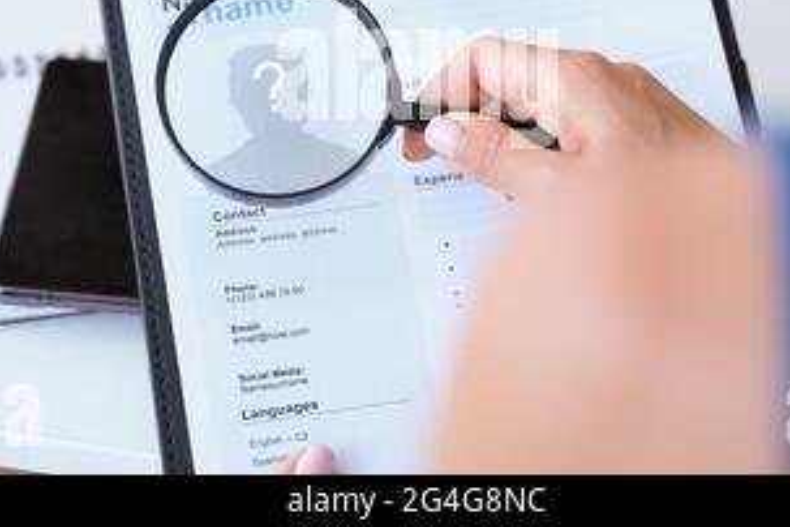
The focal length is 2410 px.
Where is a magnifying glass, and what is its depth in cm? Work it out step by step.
Location: (282, 87)
Endpoints: (157, 66), (548, 139)
Size in the image = √((548 - 157)² + (139 - 66)²) = 398 px
True size ≈ 15.9 cm
Depth = focal length × true size / size in the image = 2410 × 15.9 / 398 = 96.3 cm
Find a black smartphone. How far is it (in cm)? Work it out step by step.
Location: (66, 202)
Endpoints: (61, 303), (76, 61)
Size in the image = √((76 - 61)² + (303 - 61)²) = 242 px
True size ≈ 10.3 cm
Depth = focal length × true size / size in the image = 2410 × 10.3 / 242 = 102.6 cm
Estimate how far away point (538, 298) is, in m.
0.675
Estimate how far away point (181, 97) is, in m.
0.964
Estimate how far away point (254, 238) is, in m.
0.945
